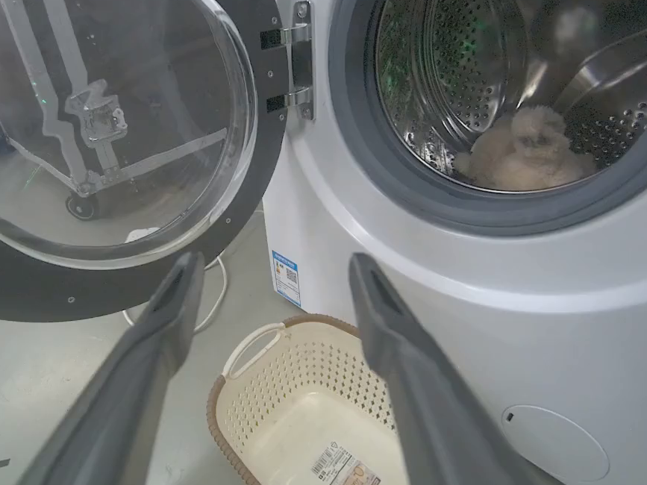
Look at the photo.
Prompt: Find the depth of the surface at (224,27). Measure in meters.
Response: approximately 0.383 meters

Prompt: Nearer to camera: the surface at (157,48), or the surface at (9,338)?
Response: the surface at (157,48)

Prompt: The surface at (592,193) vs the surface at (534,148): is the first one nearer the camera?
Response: yes

